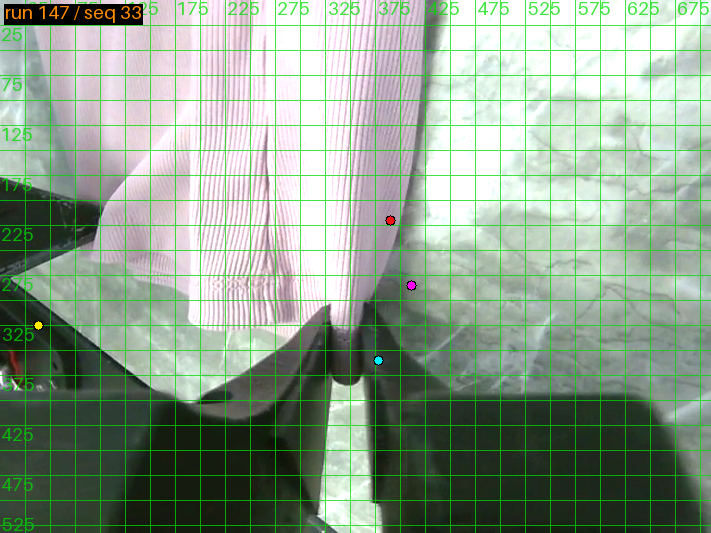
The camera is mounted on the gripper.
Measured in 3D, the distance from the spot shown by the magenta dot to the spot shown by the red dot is 0.023 m.
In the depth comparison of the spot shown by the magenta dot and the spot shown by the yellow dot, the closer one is the spot shown by the magenta dot.
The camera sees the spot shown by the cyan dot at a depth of 0.097 m.
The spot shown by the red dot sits 0.130 m from the camera.
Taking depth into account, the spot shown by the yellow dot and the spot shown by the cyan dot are 0.297 m apart.
